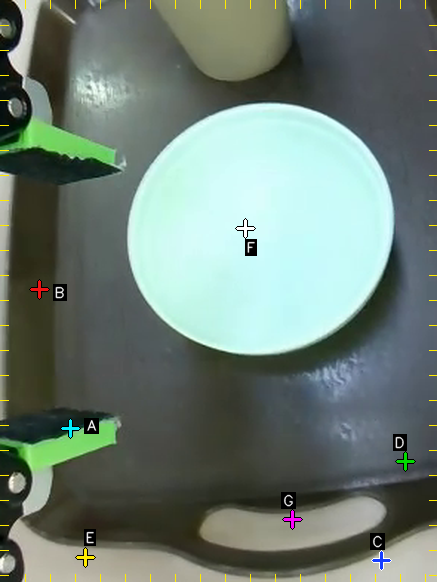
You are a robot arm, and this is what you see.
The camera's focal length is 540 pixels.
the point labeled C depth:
0.224 m
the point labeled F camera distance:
0.269 m
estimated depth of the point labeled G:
0.237 m
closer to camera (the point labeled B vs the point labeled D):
The point labeled D
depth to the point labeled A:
0.120 m
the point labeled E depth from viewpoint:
0.267 m
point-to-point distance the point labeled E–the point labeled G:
0.120 m
